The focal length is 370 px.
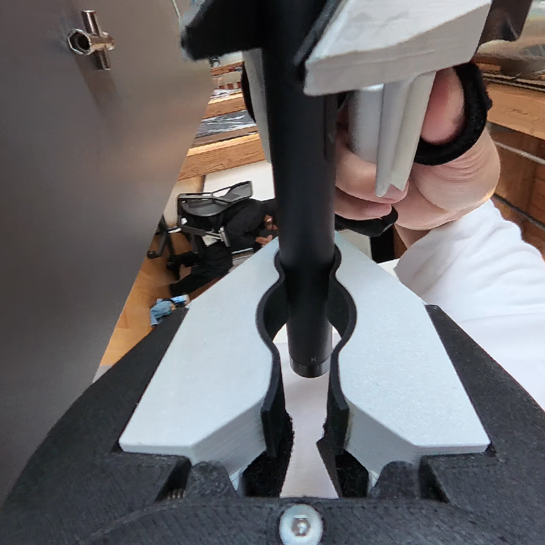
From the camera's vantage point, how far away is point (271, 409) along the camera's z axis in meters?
0.07

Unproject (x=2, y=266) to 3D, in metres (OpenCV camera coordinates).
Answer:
(-0.071, -0.002, 0.109)

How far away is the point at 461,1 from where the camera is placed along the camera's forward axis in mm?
81

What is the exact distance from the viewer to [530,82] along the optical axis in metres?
2.31

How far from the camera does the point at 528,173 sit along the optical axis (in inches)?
118.03

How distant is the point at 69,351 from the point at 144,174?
0.14 m

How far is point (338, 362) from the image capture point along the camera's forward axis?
0.258ft

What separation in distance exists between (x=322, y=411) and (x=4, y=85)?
0.25 metres

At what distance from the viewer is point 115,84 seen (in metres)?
0.23

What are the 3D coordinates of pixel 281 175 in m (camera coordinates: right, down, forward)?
(0.003, -0.025, 0.096)

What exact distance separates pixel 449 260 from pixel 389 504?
1.214 ft

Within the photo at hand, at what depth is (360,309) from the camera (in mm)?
92

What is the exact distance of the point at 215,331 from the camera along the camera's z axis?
0.296 feet

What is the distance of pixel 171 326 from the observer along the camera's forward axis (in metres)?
0.09

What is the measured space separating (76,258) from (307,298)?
88 millimetres

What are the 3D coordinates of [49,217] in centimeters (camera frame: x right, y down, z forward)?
(-7.4, -1.9, 13.6)
